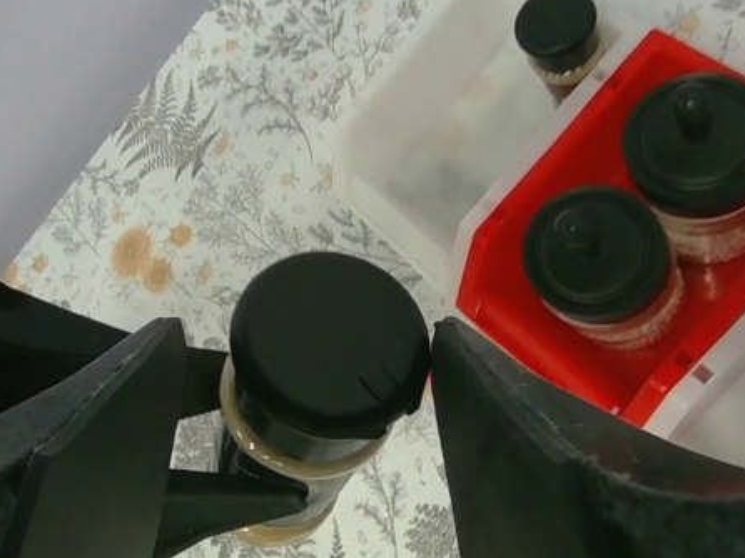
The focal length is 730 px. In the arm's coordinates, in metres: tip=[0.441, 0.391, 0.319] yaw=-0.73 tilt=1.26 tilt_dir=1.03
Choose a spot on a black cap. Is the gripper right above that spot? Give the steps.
Black cap: pixel (331, 334)
Going straight down, the gripper lands at: (305, 322)
Gap right in the picture ~ 0.010 m
Gap up in the picture ~ -0.005 m
Picture right, in the arm's axes = (cos(yaw), sin(yaw)) = (cos(-0.73), sin(-0.73)) = (0.745, -0.667)
Picture up, in the arm's axes = (-sin(yaw), cos(yaw)) = (0.667, 0.745)
Move = gap right * picture right + gap up * picture up = 0.010 * (0.745, -0.667) + (-0.005) * (0.667, 0.745) = (0.004, -0.010) m
New position = tip + move = (0.441, 0.391) + (0.004, -0.010) = (0.445, 0.381) m
Length of the move = sqrt(0.004**2 + (-0.010)**2) = 0.011 m
Lined up (within 0.02 m)? 0.011 < 0.02, so yes
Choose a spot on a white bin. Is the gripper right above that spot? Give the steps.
White bin: pixel (431, 126)
Going straight down, the gripper lands at: (305, 322)
Gap right in the picture ~ -0.082 m (measured parallel to the ground, though from here the point appears right of the landing spot)
Gap up in the picture ~ 0.207 m
Picture right, in the arm's axes = (cos(yaw), sin(yaw)) = (cos(-0.73), sin(-0.73)) = (0.745, -0.667)
Picture up, in the arm's axes = (-sin(yaw), cos(yaw)) = (0.667, 0.745)
Move = gap right * picture right + gap up * picture up = -0.082 * (0.745, -0.667) + 0.207 * (0.667, 0.745) = (0.077, 0.209) m
New position = tip + move = (0.441, 0.391) + (0.077, 0.209) = (0.518, 0.600) m
Length of the move = sqrt(0.077**2 + 0.209**2) = 0.223 m
Lined up (within 0.02 m)? 0.223 >= 0.02, so no
